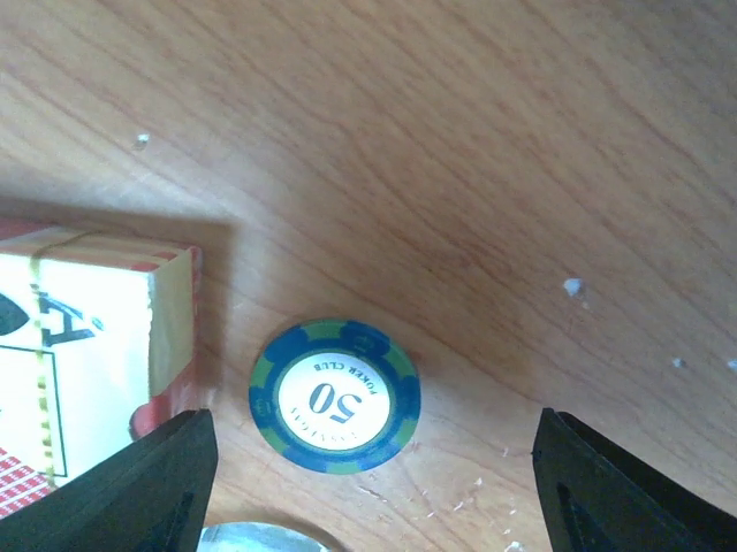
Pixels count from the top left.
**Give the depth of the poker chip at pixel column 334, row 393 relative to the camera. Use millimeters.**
I'd say 105 millimeters.

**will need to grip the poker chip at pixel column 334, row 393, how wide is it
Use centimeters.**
About 4.0 centimeters.

